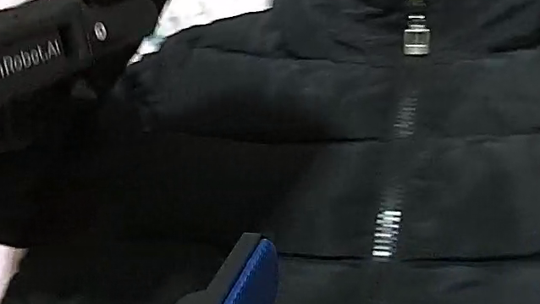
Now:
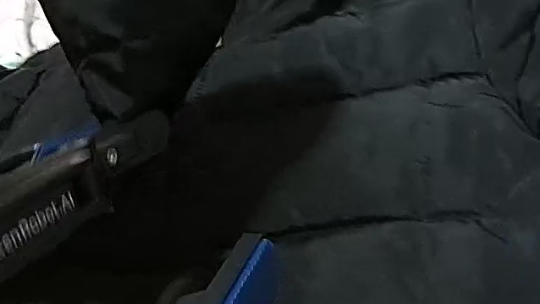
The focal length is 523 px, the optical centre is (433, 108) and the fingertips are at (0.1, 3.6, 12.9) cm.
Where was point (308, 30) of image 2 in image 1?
[531, 56]
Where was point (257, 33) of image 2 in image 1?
[469, 49]
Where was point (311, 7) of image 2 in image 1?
[529, 32]
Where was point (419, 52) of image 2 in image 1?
out of view
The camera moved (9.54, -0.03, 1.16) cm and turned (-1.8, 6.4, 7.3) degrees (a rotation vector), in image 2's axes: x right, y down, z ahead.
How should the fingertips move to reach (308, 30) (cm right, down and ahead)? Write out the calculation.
Match in image 1: (531, 56)
Lens distortion: small
Corrected for the turn = (531, 56) rotated by (1.8, -6.4, -7.3) degrees = (464, 32)
Shift in x = 464 − 308 = 156 px
Pixels from centre = 464 − 433 = 31 px
Depth = (focal length × move right − pixels from centre × move ahead) ÷ shift = (523 × 9.54 − 31 × 1.16) ÷ 156 = (4989.42 − 35.96) ÷ 156 = 4953.46 ÷ 156 = 31.8 cm
Right of the camera ≈ -7.8 cm
Down from the camera ≈ -4.8 cm
Offset = (right, down, depth) − fingertips = (-7.8, -4.8, 31.8) − (0.1, 3.6, 12.9) = (-7.9, -8.4, 18.9) cm
Between the fingers? no
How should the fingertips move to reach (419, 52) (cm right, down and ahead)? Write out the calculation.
Match in image 1: out of view, so can't triangulate
Depth ≈ 28.8 cm
Right of the camera = (x − centre x) × depth ÷ focal length = (419 − 433) × 28.8 ÷ 523 = -0.8 cm
Down from the camera = (y − centre y) × depth ÷ focal length = (52 − 108) × 28.8 ÷ 523 = -3.1 cm
Offset = (right, down, depth) − fingertips = (-0.8, -3.1, 28.8) − (0.1, 3.6, 12.9) = (-0.9, -6.7, 15.9) cm
Between the fingers? no
